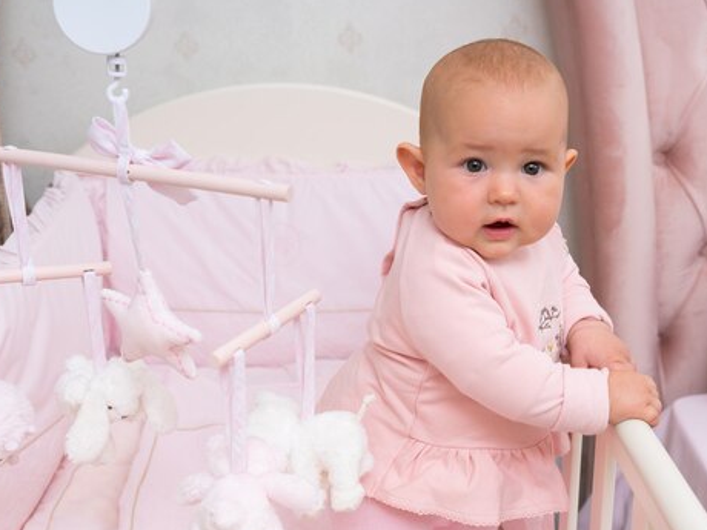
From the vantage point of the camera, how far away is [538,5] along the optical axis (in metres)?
1.56

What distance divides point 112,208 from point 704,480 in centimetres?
99

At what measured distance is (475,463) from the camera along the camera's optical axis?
90cm

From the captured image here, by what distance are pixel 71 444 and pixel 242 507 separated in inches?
7.8

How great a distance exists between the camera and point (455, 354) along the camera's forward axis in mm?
829

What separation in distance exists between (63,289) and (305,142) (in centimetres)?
49

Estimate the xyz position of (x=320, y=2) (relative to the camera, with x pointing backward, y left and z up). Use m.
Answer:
(-1.53, 0.06, 0.45)

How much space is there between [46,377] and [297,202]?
1.57 feet

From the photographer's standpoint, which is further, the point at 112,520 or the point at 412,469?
the point at 112,520

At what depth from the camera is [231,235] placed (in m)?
1.46

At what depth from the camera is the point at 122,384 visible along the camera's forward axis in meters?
0.84

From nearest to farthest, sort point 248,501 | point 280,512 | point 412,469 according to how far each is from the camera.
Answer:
point 248,501 → point 412,469 → point 280,512

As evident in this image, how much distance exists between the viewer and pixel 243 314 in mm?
1439

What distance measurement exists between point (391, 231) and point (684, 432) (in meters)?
0.56

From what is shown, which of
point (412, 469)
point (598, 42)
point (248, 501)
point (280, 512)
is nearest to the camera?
point (248, 501)

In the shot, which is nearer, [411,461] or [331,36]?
[411,461]

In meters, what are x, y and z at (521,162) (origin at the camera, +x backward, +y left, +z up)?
(-0.82, -0.15, 0.09)

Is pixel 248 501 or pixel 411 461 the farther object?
pixel 411 461

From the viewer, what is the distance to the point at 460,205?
2.71 ft

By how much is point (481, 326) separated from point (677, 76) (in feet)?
2.61

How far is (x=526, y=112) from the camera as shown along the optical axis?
0.79 meters

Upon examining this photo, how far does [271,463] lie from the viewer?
758mm

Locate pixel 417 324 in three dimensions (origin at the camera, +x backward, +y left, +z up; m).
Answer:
(-0.85, -0.06, -0.06)
